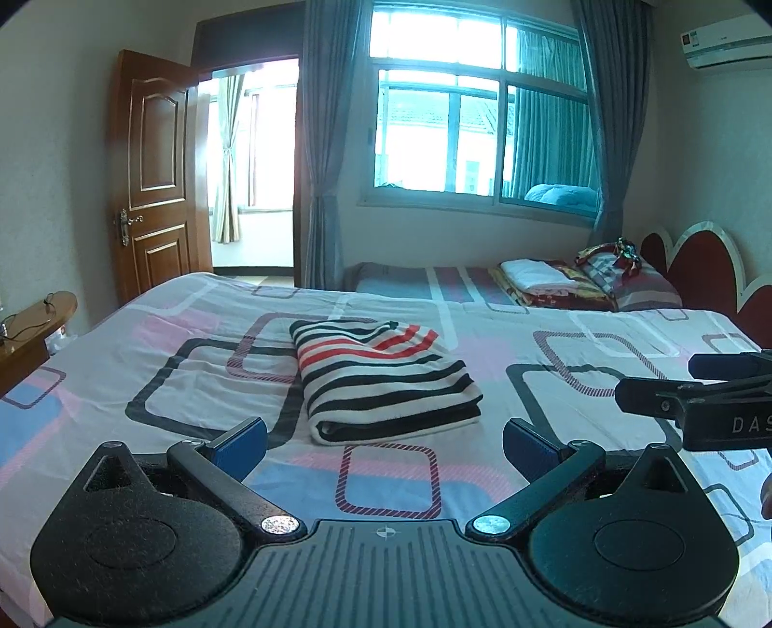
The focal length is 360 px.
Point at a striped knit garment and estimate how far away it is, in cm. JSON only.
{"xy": [376, 382], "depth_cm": 47.7}
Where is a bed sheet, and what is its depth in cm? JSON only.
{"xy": [199, 356], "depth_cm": 57.9}
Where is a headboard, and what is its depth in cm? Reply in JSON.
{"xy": [693, 273], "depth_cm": 157.1}
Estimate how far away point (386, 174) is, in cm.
220.1
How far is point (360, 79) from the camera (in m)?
1.813
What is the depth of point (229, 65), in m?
1.725
